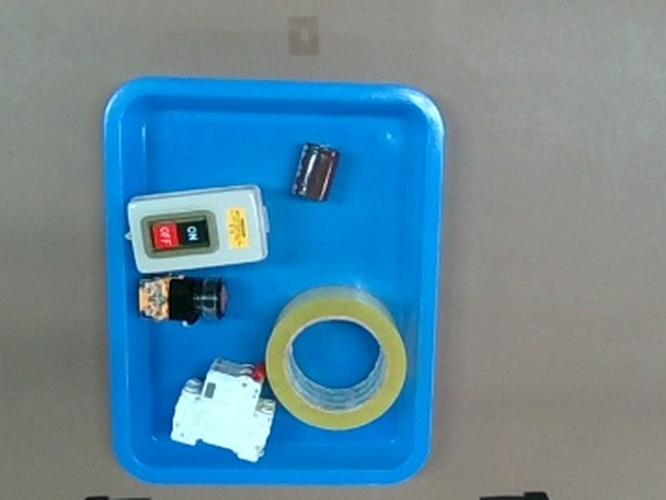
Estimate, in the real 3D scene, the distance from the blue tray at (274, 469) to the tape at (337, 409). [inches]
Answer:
3.2 in
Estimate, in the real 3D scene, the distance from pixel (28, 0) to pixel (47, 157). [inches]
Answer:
4.8 in
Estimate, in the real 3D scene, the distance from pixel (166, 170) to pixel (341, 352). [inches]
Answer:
8.3 in
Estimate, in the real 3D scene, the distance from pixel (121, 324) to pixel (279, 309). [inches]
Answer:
5.0 in
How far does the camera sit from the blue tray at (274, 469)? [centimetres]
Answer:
60.6 cm
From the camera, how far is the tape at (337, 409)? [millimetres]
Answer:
581 mm
